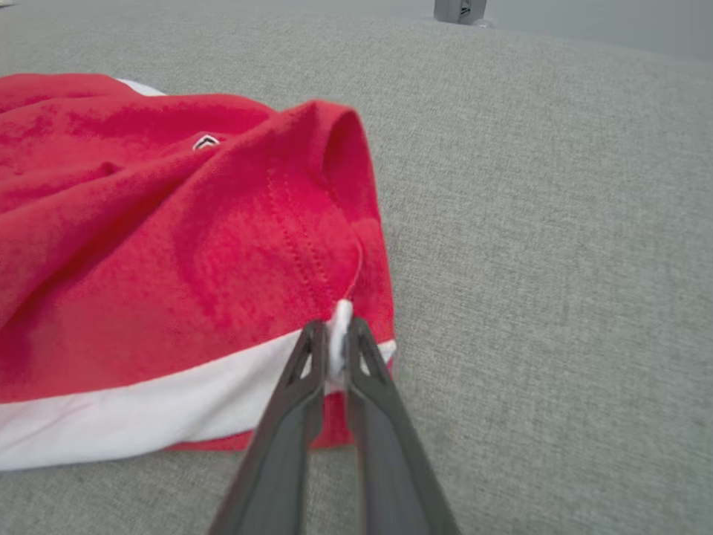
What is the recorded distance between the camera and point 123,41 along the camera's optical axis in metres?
0.260

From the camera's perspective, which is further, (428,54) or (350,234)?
(428,54)

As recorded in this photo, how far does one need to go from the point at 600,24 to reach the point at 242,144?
1.789ft

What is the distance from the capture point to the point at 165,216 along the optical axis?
0.101m

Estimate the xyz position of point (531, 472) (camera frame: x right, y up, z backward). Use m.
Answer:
(0.050, -0.059, -0.103)

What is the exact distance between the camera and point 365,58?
228mm

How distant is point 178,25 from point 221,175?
250mm

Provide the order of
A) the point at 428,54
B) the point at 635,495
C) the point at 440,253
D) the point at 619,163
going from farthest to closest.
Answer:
the point at 428,54, the point at 619,163, the point at 440,253, the point at 635,495

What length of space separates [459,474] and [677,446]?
0.065m

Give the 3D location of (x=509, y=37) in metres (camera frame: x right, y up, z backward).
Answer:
(0.097, 0.147, -0.250)

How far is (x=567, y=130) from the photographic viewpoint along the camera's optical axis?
184 millimetres

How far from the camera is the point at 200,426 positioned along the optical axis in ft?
0.342

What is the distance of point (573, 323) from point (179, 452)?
0.450ft

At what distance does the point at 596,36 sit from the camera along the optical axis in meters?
0.471

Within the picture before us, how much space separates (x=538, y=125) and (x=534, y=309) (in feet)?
0.338

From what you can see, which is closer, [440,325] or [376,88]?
[440,325]

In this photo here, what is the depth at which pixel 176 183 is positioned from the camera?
0.104 meters

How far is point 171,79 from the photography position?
0.720 ft

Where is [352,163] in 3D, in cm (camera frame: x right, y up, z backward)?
(-0.1, 3.0, -10.9)

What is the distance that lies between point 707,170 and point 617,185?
0.045 m

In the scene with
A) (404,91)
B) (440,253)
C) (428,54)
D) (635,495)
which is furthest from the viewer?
(428,54)

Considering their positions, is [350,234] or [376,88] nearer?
[350,234]

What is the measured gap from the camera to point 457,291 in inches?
5.30
